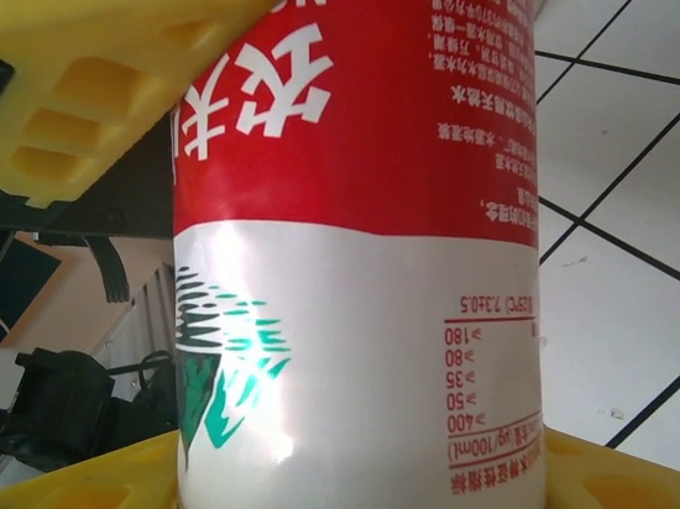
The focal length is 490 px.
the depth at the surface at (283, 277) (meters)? 0.056 meters
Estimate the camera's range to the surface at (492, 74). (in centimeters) 6.3 centimeters
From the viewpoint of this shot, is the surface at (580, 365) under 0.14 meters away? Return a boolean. False
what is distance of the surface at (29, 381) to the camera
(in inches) 14.5 inches
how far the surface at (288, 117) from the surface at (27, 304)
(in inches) 29.5 inches
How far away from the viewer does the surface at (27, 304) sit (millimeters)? 668 millimeters
